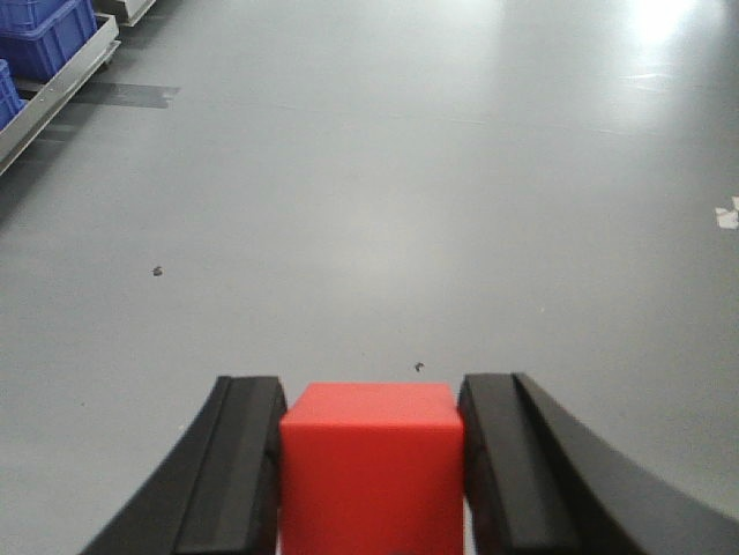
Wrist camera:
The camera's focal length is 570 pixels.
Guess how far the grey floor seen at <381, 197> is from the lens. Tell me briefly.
Measured from the camera, the grey floor seen at <381, 197> is 1.627 meters away.
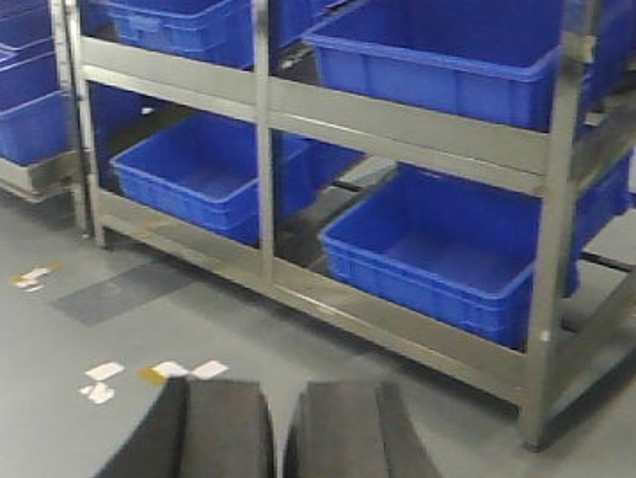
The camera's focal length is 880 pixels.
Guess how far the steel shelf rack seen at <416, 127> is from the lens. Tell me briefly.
Measured from the camera, the steel shelf rack seen at <416, 127> is 1.515 meters away.
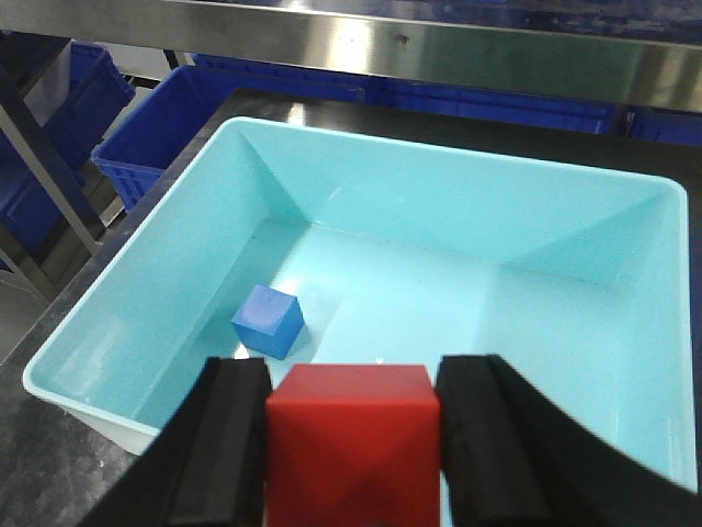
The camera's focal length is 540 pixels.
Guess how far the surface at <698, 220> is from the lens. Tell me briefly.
Measured from the camera, the surface at <698, 220> is 0.445 meters away.
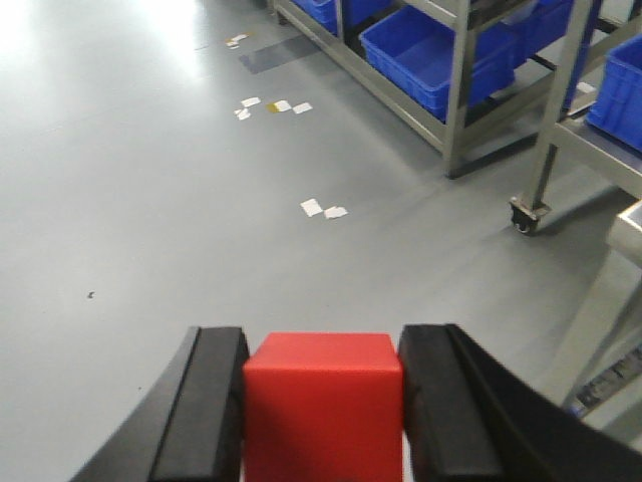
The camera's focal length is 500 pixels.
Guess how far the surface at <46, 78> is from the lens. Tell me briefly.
Measured from the camera, the surface at <46, 78> is 2.109 meters away.
